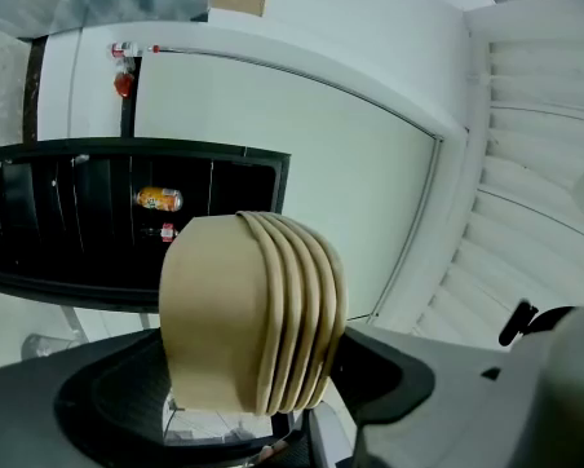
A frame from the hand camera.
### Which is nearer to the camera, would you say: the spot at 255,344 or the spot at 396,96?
The spot at 255,344.

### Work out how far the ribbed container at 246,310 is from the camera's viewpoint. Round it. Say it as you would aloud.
Six centimetres.

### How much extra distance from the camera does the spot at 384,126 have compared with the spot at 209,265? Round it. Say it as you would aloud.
One hundred seventeen centimetres.

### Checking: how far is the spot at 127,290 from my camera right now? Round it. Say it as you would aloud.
Thirty-six centimetres.

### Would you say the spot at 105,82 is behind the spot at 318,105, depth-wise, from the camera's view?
No.

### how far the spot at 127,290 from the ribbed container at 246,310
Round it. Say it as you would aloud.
Forty-nine centimetres.

